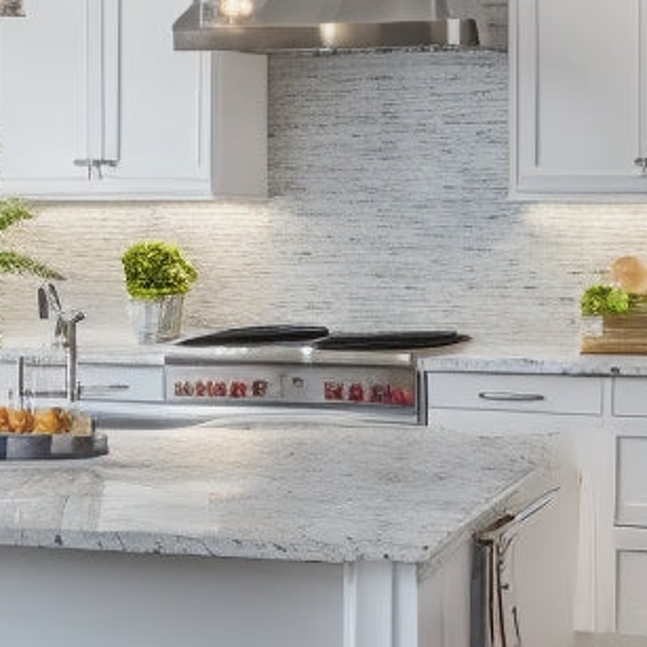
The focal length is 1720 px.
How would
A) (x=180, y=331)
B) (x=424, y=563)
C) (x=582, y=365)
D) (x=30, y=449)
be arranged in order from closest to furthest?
(x=424, y=563), (x=30, y=449), (x=582, y=365), (x=180, y=331)

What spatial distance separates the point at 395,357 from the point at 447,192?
90cm

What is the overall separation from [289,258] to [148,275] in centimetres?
55

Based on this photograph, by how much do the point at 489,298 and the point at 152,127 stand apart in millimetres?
1269

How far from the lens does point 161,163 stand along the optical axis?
18.7 ft

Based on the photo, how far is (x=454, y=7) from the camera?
199 inches

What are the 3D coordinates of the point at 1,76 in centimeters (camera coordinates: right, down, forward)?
(-111, -85, 589)

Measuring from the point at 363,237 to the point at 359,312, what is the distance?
0.86 ft

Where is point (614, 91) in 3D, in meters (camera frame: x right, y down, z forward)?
(0.90, -0.72, 5.34)

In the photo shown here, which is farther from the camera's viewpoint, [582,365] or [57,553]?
[582,365]

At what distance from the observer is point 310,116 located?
6006 mm

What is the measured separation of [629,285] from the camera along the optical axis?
5.37m

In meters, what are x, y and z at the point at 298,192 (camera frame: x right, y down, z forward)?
(-0.09, -0.46, 6.04)

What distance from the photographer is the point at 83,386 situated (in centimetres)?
553

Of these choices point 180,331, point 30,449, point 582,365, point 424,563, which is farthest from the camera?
point 180,331

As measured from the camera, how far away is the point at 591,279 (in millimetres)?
5726

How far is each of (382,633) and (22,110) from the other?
3.64 metres

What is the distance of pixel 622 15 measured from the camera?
210 inches

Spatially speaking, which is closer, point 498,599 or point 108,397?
point 498,599

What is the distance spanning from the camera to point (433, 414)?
204 inches

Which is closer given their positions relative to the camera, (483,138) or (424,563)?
(424,563)

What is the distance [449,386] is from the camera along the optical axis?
203 inches

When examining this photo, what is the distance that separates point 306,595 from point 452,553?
0.26 meters
